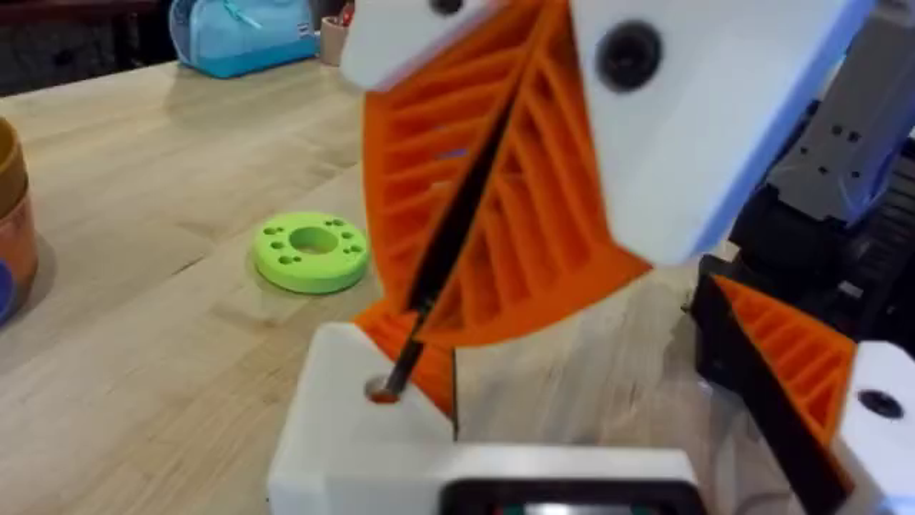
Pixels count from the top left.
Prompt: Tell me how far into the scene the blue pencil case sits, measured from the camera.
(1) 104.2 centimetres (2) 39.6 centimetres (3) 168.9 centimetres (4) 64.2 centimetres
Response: 4

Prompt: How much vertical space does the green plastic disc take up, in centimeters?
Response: 2.1 centimetres

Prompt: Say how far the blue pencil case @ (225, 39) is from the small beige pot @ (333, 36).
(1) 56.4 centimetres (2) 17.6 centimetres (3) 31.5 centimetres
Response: 2

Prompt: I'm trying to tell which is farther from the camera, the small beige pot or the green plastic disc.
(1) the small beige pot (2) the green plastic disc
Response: 1

